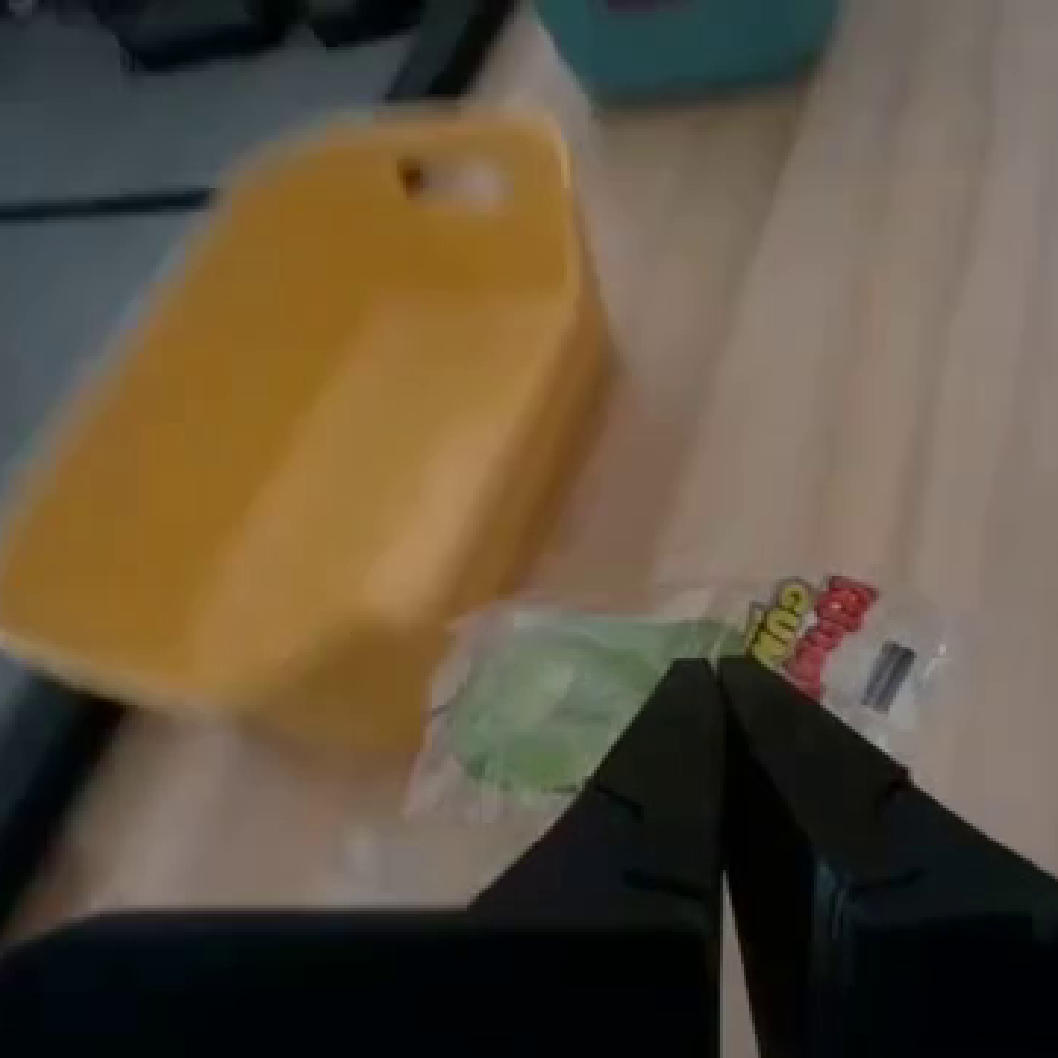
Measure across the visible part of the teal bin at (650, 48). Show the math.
Real size ≈ 8.1 cm
Edges: (559, 51), (821, 51)
Apparent size = 821 - 559 = 262 px
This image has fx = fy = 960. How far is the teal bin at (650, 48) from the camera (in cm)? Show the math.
Depth = focal length · real size / apparent size = 960 · 8.1 / 262 = 29.7 cm
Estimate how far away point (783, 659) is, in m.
0.112
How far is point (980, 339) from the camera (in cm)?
21.9
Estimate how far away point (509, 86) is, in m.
0.342
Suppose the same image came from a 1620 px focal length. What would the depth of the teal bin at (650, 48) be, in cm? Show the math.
Depth = focal length · real size / apparent size = 1620 · 8.1 / 262 = 50.1 cm
